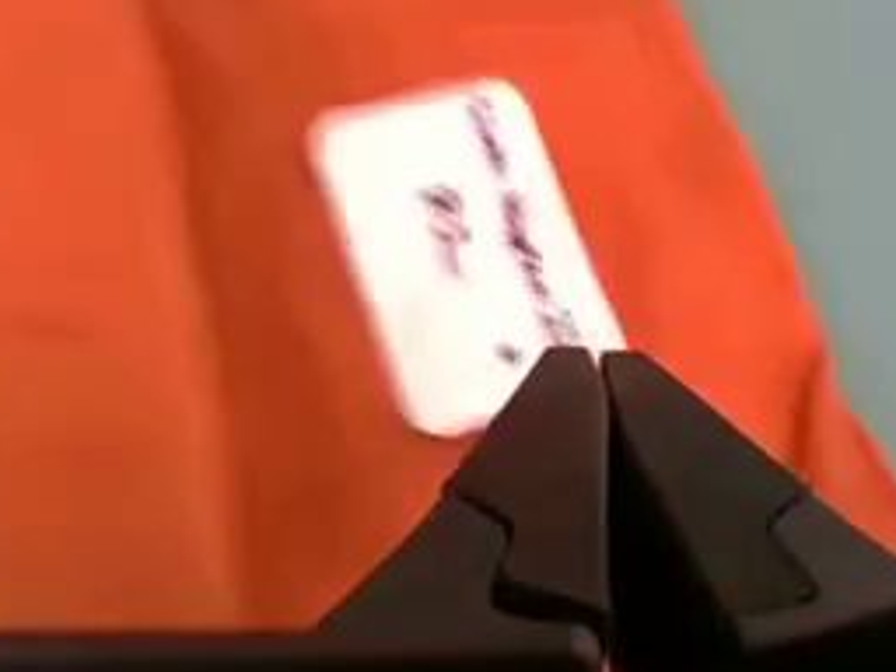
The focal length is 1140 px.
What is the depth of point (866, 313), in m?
0.22
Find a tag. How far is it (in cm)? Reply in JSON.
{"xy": [460, 257], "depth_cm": 19.2}
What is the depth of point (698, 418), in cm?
8.8
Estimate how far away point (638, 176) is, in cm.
20.9
